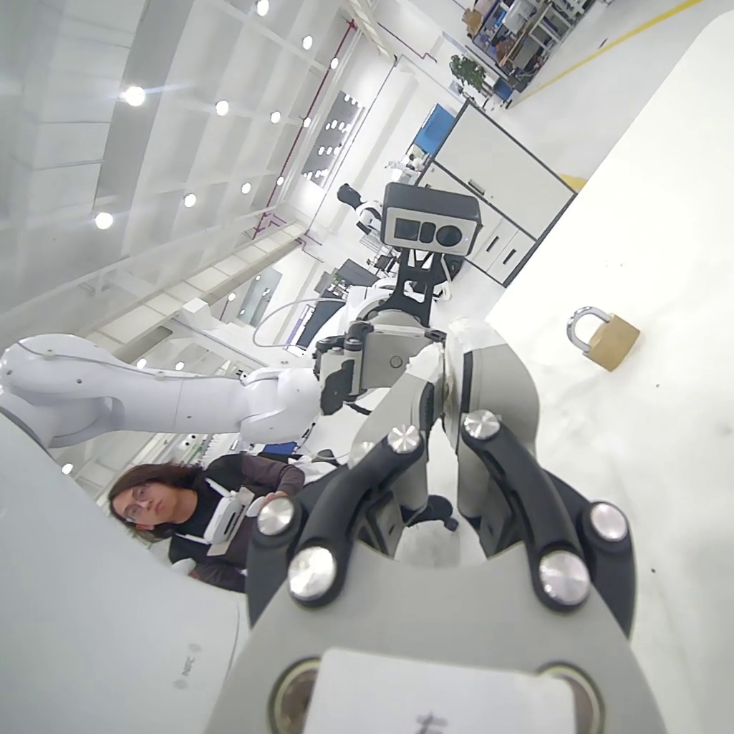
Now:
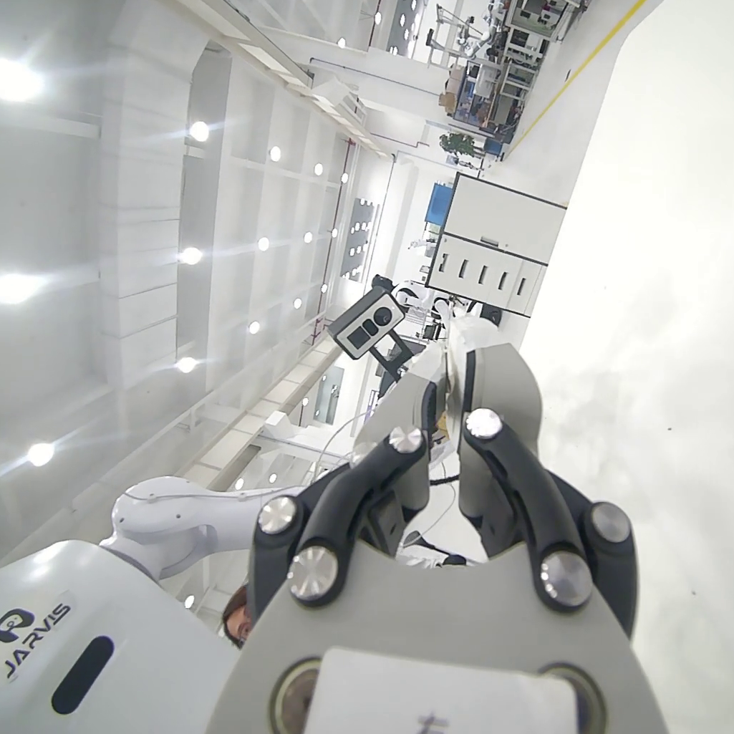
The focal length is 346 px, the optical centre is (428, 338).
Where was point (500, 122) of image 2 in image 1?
[519, 65]
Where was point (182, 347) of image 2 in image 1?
[102, 199]
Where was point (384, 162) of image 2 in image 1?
[383, 61]
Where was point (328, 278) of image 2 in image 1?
[287, 172]
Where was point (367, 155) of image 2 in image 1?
[366, 47]
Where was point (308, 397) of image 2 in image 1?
[235, 293]
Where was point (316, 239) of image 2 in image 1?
[284, 123]
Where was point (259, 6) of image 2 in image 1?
out of view
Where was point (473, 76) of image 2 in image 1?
[507, 4]
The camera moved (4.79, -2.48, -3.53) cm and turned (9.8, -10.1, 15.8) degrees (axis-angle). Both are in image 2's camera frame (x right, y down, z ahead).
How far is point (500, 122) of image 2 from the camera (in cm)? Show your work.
In image 1: (519, 65)
Lens distortion: small
Corrected for the turn = (519, 65) rotated by (-9.8, 10.1, -15.8) degrees = (506, 121)
Shift in x = 506 − 500 = 6 px, too small to triangulate
Depth ≈ 456.2 cm
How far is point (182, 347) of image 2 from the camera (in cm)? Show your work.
In image 1: (102, 199)
Lens distortion: too large to triangulate
Depth ≈ 369.4 cm
